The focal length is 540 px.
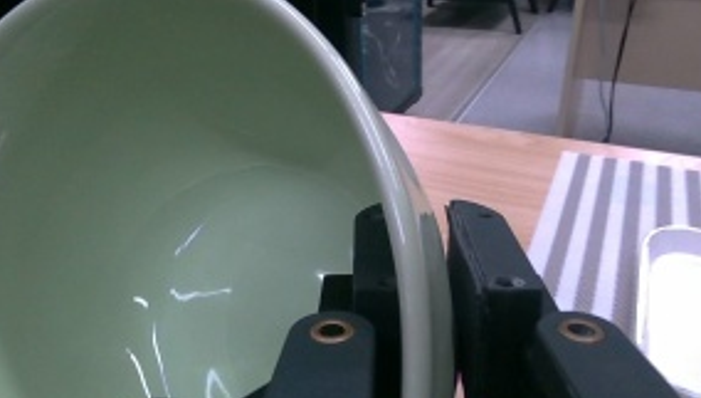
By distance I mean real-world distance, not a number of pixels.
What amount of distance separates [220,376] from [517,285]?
115 mm

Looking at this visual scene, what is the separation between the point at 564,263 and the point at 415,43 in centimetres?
182.7

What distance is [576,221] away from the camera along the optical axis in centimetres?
40.3

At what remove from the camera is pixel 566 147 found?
0.507m

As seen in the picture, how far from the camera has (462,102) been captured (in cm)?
228.1

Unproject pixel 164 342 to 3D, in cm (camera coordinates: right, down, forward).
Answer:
(-5.6, 4.3, 16.3)

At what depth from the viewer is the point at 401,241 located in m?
0.072

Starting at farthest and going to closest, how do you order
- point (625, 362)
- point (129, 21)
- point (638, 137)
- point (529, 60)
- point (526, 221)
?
point (529, 60)
point (638, 137)
point (526, 221)
point (129, 21)
point (625, 362)

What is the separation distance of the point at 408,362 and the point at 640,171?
0.463 metres

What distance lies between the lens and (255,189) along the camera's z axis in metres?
0.160

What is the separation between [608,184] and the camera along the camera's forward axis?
0.445 m

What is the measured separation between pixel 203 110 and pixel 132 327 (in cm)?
6.8

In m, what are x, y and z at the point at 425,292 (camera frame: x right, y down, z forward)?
(0.010, 0.012, 0.071)

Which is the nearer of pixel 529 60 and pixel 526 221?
pixel 526 221

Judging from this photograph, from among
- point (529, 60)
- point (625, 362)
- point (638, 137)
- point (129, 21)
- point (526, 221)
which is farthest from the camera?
point (529, 60)

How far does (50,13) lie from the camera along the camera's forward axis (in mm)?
111

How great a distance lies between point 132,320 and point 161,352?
1.3 centimetres

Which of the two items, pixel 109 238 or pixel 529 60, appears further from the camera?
pixel 529 60

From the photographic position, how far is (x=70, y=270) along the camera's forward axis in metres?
0.160

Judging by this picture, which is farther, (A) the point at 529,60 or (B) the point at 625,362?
(A) the point at 529,60

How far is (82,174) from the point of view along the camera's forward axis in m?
0.156

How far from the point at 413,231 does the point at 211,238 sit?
100 mm

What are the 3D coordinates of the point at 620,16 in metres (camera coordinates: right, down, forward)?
(0.725, -0.490, 1.405)
